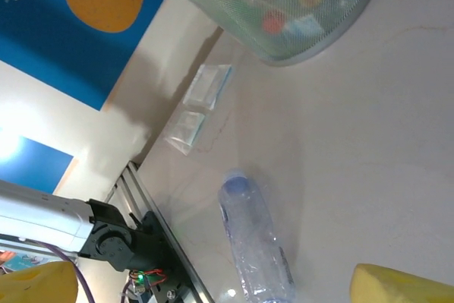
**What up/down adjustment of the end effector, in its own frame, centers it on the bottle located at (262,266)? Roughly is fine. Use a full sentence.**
The up/down move of the end effector in its own frame that lines it up with the bottle located at (262,266) is 6 in down.

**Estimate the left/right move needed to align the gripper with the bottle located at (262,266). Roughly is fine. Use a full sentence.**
To be in line with the bottle located at (262,266), the fingertips should slide 2 in to the right.

